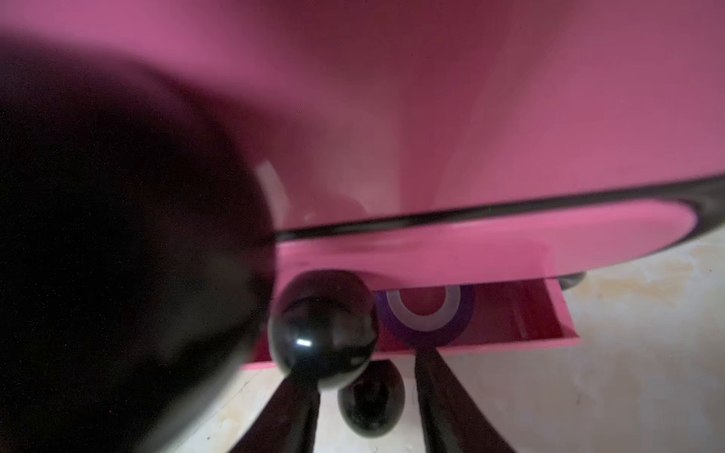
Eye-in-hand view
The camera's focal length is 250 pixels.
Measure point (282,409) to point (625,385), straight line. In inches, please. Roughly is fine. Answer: 7 inches
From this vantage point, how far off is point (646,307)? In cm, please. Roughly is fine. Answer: 14 centimetres
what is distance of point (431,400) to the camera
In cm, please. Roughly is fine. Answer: 8 centimetres
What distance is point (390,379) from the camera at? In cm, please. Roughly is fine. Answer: 10 centimetres
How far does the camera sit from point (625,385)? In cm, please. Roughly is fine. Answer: 13 centimetres
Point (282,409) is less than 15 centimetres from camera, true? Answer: yes
